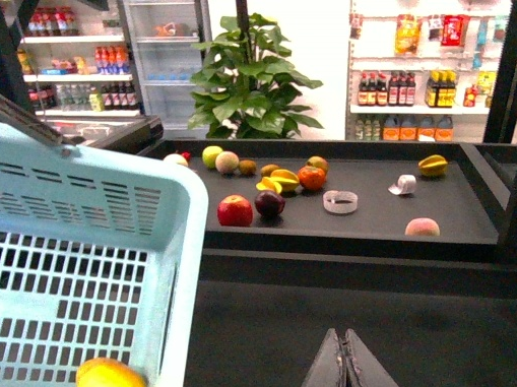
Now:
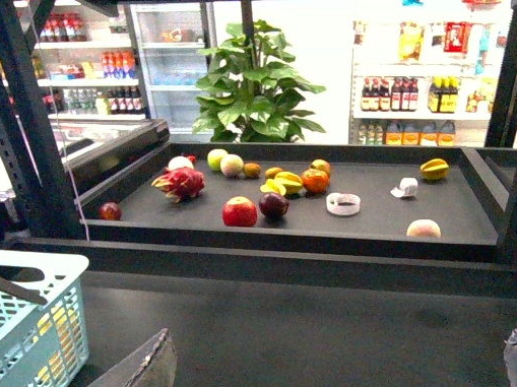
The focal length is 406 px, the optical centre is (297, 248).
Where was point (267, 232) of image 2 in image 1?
[263, 231]
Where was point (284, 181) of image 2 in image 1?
[280, 178]
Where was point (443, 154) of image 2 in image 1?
[441, 150]
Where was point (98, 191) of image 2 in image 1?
hidden
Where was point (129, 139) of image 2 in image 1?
[122, 136]
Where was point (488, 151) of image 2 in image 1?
[486, 147]
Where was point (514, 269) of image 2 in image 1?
[515, 269]
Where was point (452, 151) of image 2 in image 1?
[450, 147]
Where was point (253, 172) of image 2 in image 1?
[249, 169]
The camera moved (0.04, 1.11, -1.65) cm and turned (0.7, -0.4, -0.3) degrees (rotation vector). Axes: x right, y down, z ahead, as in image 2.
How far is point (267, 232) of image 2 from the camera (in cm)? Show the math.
In image 1: (263, 231)
Lens distortion: small
With the camera's turn undone = (263, 231) rotated by (-0.7, 0.4, 0.3) degrees = (266, 236)
Disparity in y = 236 - 232 = 4 px, too small to triangulate
Depth ≈ 92.6 cm
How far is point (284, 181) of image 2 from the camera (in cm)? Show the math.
In image 1: (280, 178)
Lens distortion: small
With the camera's turn undone = (280, 178) rotated by (-0.7, 0.4, 0.3) degrees = (283, 183)
Disparity in y = 183 - 181 = 2 px, too small to triangulate
Depth ≈ 125.6 cm
